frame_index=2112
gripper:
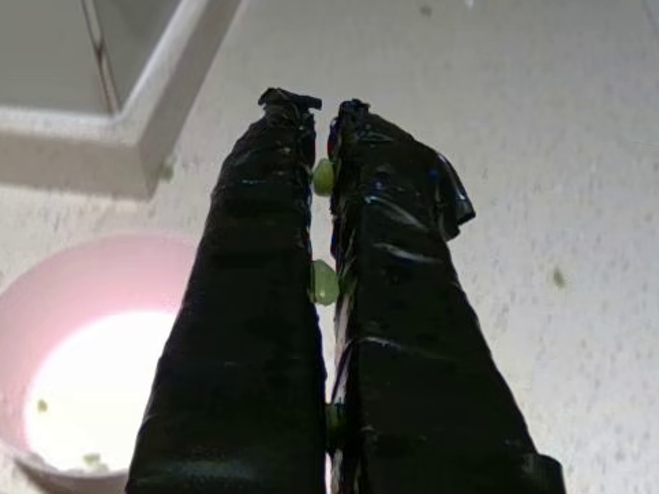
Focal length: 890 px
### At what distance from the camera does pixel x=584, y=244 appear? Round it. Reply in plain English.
That's 44 cm.

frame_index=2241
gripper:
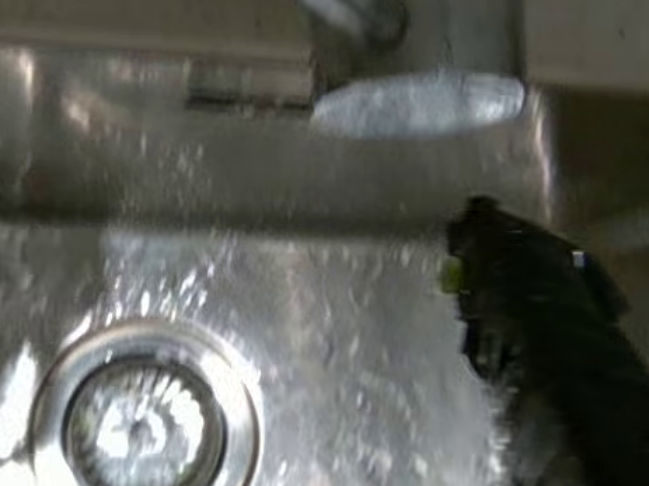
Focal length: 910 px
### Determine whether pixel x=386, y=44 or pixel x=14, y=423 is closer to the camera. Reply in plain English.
Going with pixel x=386, y=44.

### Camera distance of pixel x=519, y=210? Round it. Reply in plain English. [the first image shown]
Its depth is about 46 cm.

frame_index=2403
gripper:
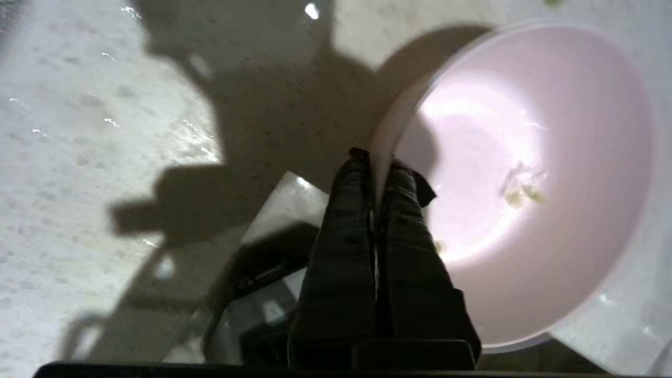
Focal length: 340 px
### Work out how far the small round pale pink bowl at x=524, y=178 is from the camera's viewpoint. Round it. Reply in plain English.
I'd say 19 cm.

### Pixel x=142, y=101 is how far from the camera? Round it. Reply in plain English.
That's 13 cm.

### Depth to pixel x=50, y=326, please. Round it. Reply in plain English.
About 14 cm from the camera.

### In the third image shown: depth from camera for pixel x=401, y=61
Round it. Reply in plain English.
Estimated at 16 cm.

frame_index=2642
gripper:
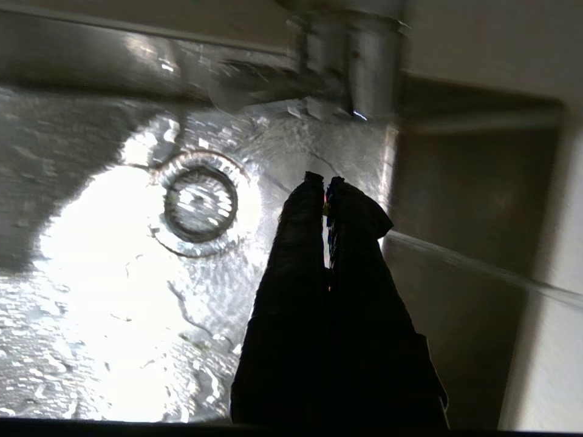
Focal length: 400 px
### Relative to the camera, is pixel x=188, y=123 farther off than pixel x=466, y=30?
yep

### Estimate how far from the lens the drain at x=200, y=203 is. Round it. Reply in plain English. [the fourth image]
Its depth is about 42 cm.

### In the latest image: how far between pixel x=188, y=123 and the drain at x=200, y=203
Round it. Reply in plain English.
8 cm

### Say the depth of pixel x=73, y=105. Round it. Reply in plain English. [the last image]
Roughly 35 cm from the viewpoint.

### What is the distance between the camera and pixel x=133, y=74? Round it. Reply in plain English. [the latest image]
Depth: 36 cm.

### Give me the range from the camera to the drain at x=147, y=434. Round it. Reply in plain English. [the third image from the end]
It's about 44 cm away.

